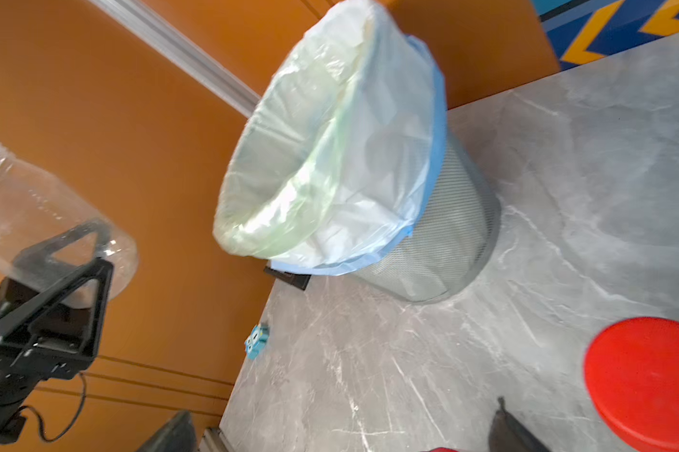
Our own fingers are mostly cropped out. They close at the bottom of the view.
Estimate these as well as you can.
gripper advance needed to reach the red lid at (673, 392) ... 0.057 meters.
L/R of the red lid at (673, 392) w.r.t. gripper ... Right.
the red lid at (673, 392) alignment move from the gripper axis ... 0.171 meters right; 0.051 meters down.
